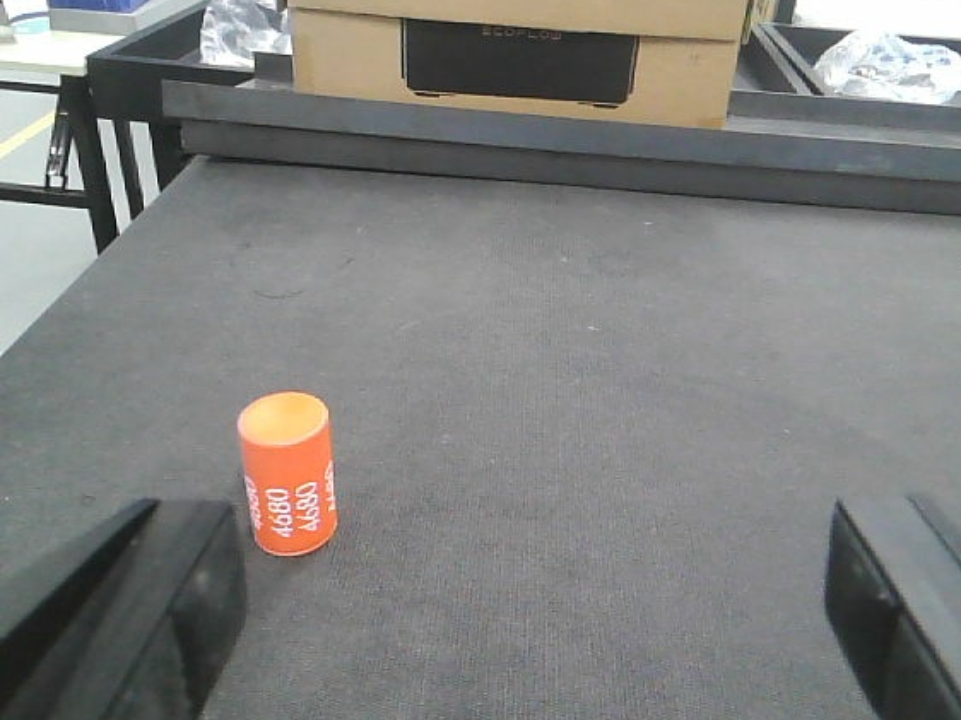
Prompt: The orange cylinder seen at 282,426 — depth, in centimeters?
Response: 45.0 cm.

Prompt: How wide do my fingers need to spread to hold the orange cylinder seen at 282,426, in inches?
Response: 1.9 in.

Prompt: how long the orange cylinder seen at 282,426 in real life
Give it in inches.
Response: 3.4 in.

